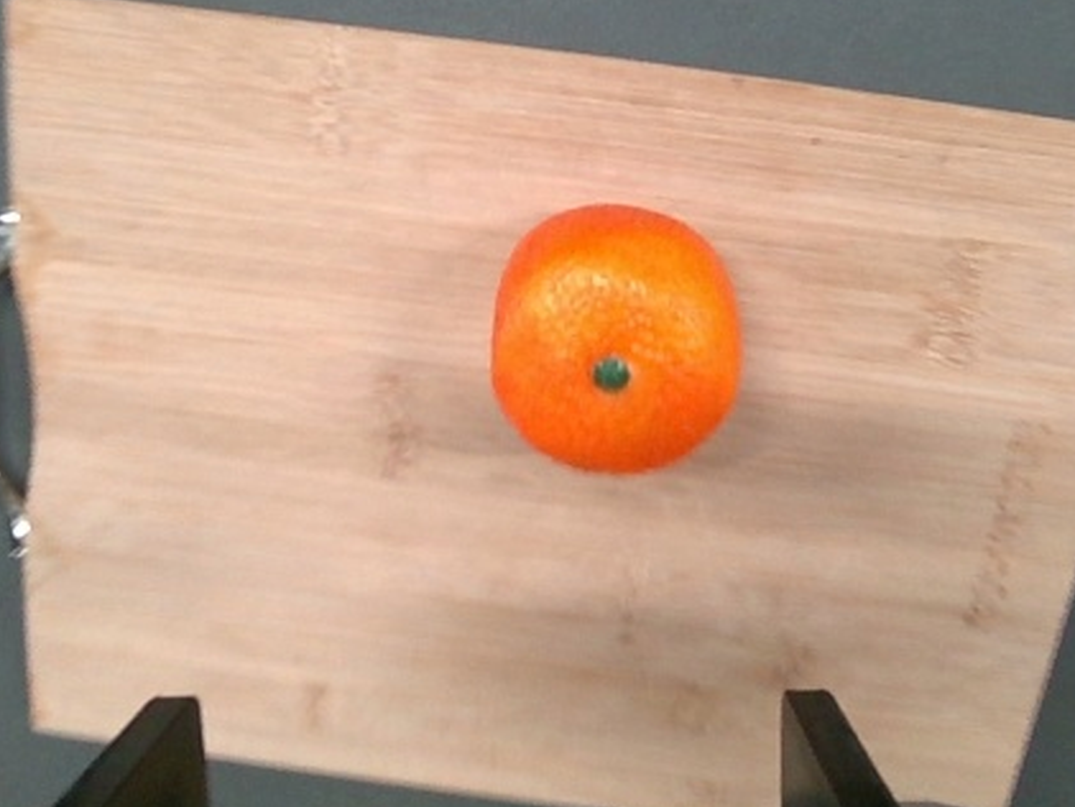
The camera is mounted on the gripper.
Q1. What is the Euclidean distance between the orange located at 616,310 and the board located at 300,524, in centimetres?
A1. Approximately 13.7 centimetres

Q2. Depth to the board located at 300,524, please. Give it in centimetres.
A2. Approximately 31.1 centimetres

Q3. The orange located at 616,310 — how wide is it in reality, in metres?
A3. Approximately 0.060 metres

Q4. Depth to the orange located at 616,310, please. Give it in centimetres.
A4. Approximately 23.3 centimetres

